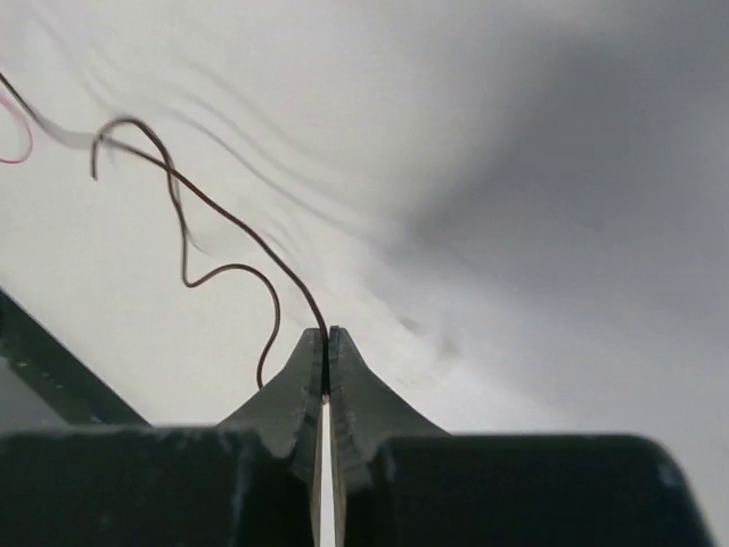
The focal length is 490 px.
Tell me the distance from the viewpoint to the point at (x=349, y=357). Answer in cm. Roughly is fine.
11 centimeters.

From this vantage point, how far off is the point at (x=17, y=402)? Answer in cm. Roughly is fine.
49 centimeters.

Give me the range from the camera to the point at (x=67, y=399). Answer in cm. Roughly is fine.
40 centimeters.

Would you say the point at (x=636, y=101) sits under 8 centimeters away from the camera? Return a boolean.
False

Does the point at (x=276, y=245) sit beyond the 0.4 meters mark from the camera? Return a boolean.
False

